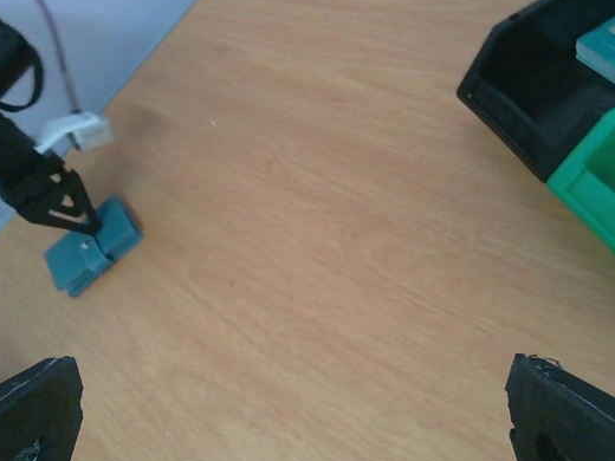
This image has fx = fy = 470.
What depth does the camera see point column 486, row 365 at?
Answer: 0.342 m
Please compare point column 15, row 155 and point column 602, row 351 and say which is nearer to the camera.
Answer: Point column 602, row 351
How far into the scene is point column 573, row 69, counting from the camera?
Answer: 0.426 m
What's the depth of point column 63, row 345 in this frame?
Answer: 0.477 m
